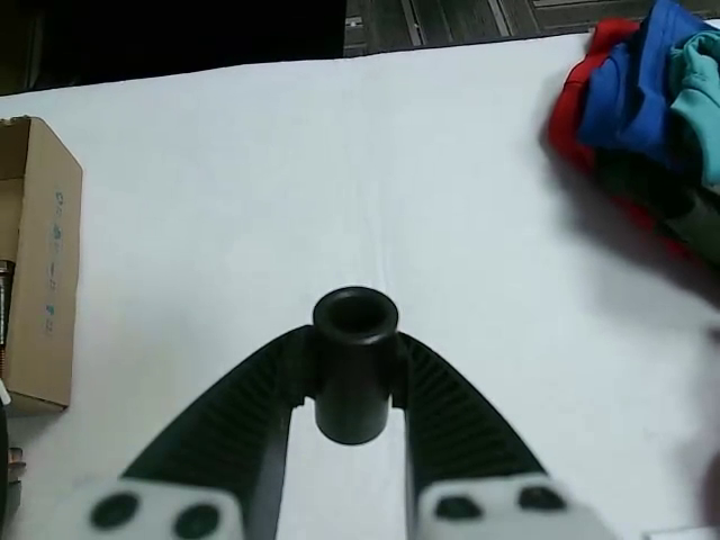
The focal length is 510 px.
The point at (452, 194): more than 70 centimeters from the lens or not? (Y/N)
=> N
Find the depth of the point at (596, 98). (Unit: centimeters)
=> 31.4 centimeters
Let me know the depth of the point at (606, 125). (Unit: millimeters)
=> 302 millimeters
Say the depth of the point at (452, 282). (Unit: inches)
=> 11.9 inches
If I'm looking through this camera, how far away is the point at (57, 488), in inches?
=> 10.0 inches
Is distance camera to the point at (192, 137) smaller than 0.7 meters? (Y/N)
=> Y
